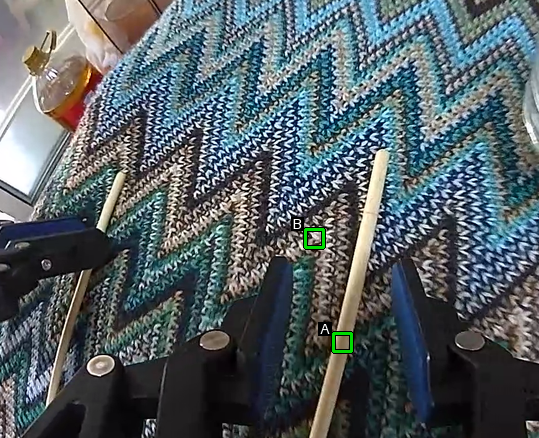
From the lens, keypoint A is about 13 centimeters away.
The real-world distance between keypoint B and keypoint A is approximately 4 centimeters.
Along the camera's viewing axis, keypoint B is 15 centimeters out.
